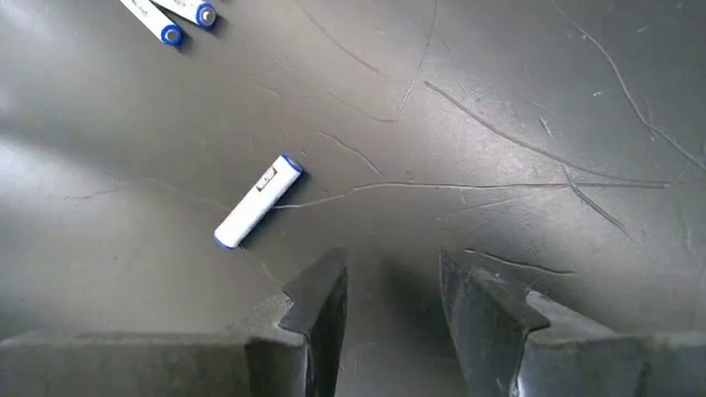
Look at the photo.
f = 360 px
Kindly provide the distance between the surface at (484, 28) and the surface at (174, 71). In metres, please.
0.143 metres
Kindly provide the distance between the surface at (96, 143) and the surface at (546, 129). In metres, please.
0.211 metres
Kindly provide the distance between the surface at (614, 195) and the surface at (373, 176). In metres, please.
0.076 metres
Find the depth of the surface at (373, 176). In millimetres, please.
133 millimetres
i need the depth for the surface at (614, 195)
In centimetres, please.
10.6 centimetres
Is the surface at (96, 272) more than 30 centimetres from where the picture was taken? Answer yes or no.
no
